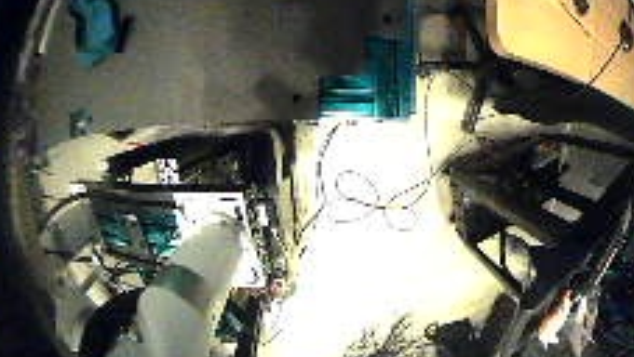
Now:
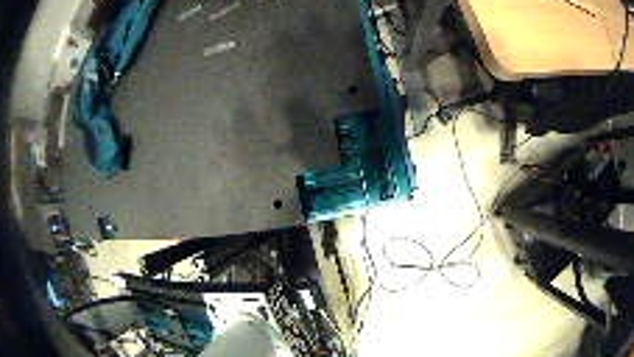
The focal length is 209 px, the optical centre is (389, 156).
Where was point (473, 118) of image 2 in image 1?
[448, 80]
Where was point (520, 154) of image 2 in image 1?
[479, 127]
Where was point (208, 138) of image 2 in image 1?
[232, 25]
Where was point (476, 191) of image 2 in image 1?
[432, 146]
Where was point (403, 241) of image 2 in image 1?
[355, 175]
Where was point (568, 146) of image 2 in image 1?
[523, 133]
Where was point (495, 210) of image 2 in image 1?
[445, 168]
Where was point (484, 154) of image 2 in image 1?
[448, 116]
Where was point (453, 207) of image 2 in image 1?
[408, 156]
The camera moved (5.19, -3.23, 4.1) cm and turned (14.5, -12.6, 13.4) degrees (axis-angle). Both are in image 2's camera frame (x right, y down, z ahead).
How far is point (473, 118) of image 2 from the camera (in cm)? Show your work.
Match in image 1: (448, 80)
Lens distortion: small
Without the rotation = (448, 80) rotated by (-14.5, 12.6, -13.4) degrees = (481, 115)
Shift in x = 481 - 473 = 8 px, too small to triangulate
Depth by eye ≈ 102.5 cm
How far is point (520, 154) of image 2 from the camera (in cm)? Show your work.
Match in image 1: (479, 127)
Lens distortion: too large to triangulate
Depth by eye ≈ 100.5 cm
